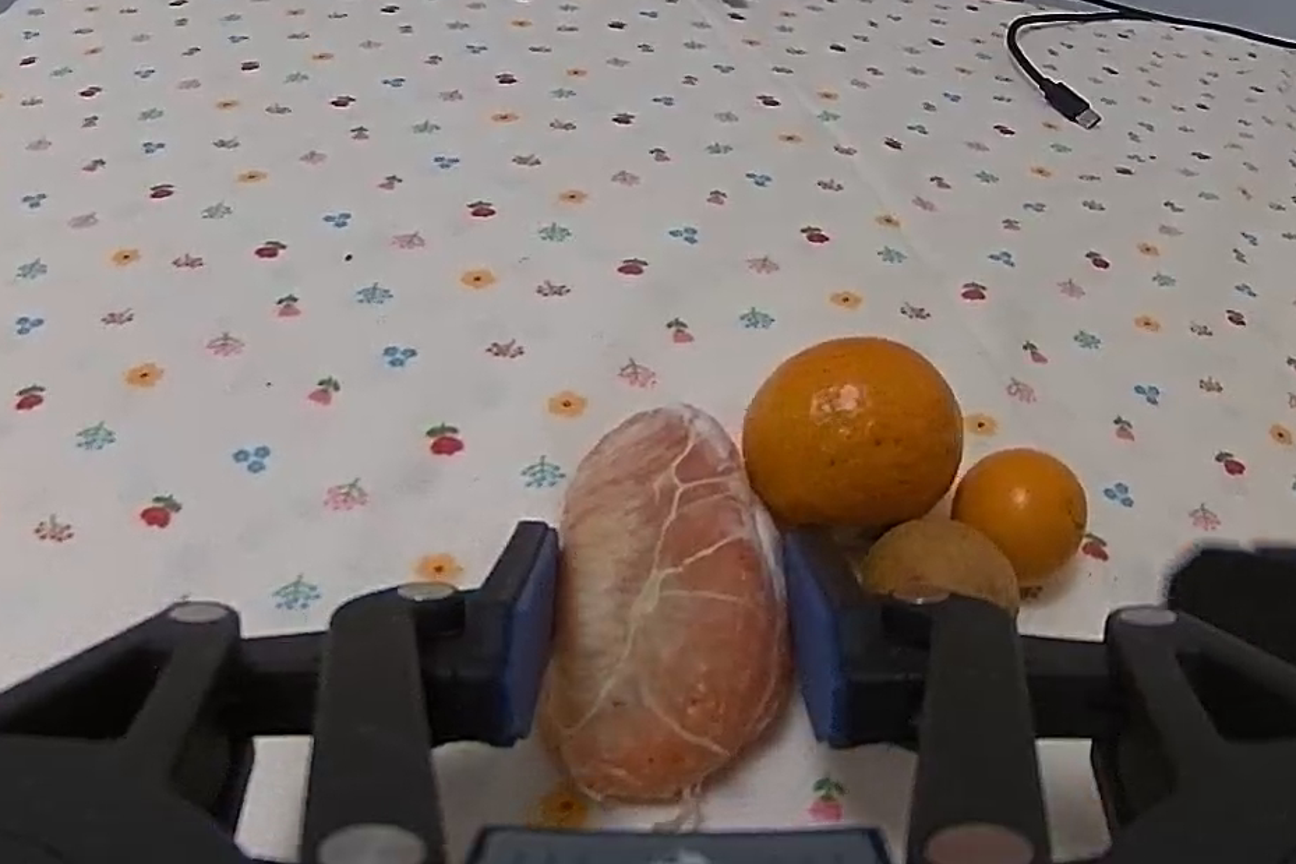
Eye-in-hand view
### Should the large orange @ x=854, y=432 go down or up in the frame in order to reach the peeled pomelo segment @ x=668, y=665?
down

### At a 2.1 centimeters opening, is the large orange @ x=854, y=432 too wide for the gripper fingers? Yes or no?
Yes.

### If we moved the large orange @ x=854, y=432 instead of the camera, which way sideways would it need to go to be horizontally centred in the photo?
left

